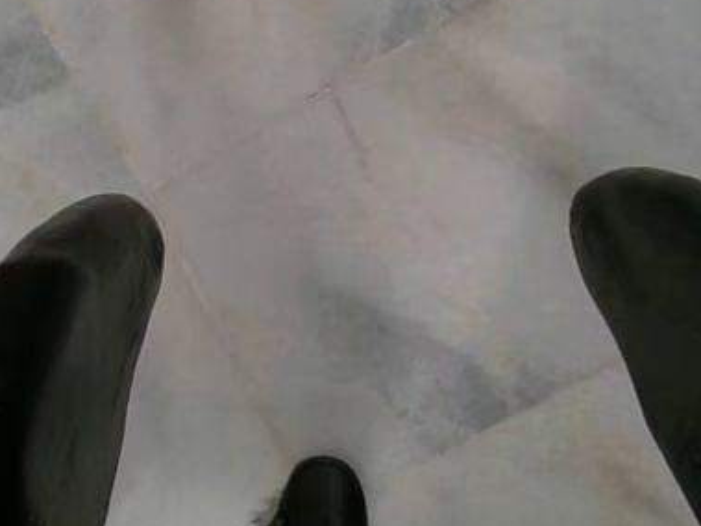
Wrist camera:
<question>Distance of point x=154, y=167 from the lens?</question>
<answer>26.1 inches</answer>
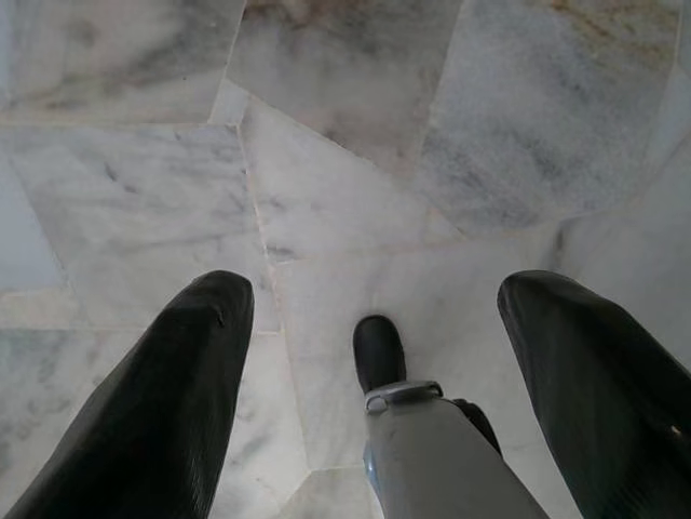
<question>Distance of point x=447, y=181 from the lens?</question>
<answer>25.1 inches</answer>
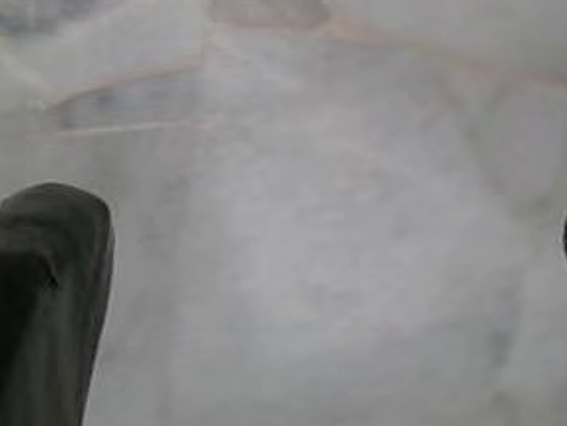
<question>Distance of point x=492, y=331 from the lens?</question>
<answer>26.0 inches</answer>
